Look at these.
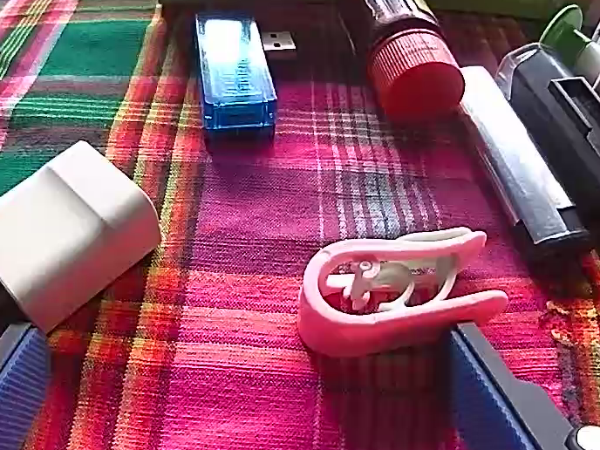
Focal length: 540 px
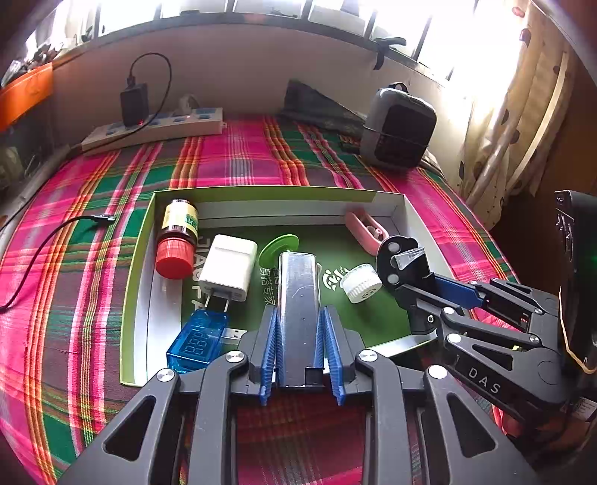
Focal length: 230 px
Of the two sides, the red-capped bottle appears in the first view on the right.
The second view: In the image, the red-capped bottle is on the left.
